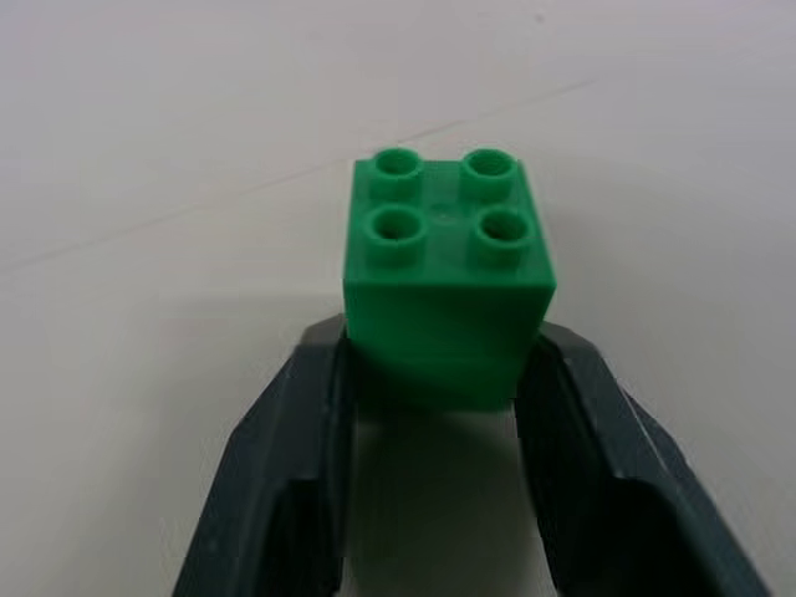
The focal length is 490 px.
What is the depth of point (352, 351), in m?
0.082
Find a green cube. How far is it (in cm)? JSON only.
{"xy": [449, 280], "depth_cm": 6.9}
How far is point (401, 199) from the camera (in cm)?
8.1
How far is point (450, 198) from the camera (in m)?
0.082
